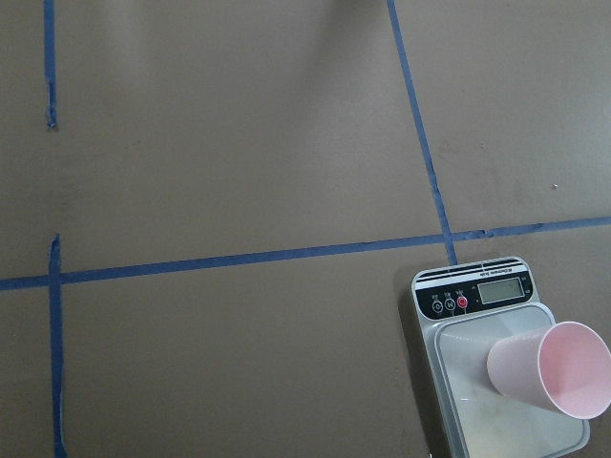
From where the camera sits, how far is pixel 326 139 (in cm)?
50.1

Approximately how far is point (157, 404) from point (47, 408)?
0.088 meters

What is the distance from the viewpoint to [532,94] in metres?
0.591

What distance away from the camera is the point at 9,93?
1.422 ft

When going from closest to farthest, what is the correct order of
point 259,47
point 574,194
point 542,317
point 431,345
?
point 431,345
point 542,317
point 259,47
point 574,194

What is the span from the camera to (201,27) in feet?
1.647

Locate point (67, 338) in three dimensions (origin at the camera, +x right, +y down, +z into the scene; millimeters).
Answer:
(-209, 94, 389)

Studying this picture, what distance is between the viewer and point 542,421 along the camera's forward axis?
434mm

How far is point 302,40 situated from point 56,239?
34.7 centimetres

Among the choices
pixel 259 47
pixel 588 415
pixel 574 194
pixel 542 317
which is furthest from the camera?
pixel 574 194

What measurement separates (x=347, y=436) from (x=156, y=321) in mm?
210

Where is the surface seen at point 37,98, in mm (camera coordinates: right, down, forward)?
(-266, -132, 438)

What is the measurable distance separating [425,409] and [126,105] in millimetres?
434

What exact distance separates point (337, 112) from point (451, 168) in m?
0.151

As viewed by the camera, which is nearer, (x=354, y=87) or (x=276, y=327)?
(x=276, y=327)

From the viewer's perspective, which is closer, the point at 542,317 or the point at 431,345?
the point at 431,345

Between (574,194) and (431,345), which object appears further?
(574,194)

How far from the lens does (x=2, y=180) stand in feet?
1.347

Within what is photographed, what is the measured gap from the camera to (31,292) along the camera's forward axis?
39.2cm

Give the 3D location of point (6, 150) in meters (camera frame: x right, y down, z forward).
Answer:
(-0.284, -0.077, 0.419)

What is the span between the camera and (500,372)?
0.408 metres

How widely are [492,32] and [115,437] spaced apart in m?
0.652

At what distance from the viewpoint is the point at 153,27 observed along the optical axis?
0.489m
